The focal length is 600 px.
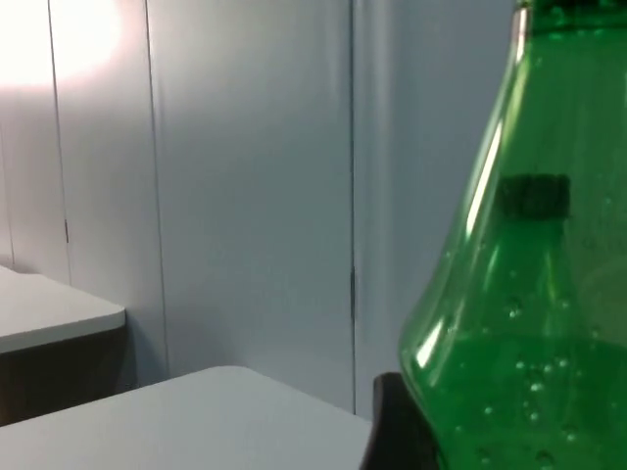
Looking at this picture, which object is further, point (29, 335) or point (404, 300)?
point (29, 335)

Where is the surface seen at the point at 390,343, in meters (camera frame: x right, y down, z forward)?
(0.070, 0.082, 0.535)

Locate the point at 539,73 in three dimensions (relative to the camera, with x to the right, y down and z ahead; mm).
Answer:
(39, -31, 104)

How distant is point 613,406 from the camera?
100 mm

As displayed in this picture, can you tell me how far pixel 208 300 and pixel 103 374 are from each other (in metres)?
0.354

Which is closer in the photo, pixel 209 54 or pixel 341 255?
pixel 341 255

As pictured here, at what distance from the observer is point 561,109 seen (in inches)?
4.04

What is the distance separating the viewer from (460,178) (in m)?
0.461

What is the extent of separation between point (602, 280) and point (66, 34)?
1091 millimetres

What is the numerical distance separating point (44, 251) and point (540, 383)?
4.186 feet

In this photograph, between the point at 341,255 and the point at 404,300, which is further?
the point at 341,255

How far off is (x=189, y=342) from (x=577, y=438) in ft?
2.476

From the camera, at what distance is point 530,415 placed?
0.104 metres

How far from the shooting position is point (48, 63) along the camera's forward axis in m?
1.097

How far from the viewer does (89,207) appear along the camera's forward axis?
1031mm

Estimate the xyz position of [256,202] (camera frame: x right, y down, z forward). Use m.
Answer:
(-0.063, -0.056, 0.665)

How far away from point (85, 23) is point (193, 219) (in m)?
0.422

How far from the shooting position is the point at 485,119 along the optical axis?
1.443 ft

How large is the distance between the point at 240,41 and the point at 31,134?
2.431ft

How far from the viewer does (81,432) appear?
554 mm

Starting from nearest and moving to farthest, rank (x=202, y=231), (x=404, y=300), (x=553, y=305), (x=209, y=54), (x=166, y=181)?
1. (x=553, y=305)
2. (x=404, y=300)
3. (x=209, y=54)
4. (x=202, y=231)
5. (x=166, y=181)

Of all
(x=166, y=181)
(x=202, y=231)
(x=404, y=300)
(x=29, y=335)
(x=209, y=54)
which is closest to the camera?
(x=404, y=300)

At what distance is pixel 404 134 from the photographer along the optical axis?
1.634ft
